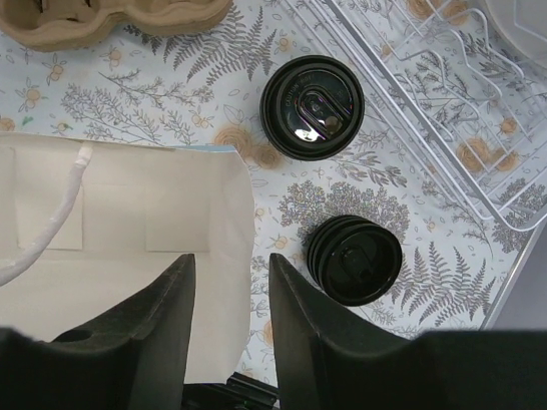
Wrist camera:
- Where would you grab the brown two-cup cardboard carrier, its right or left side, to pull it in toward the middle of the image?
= right
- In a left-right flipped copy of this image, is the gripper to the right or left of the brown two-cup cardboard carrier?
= left
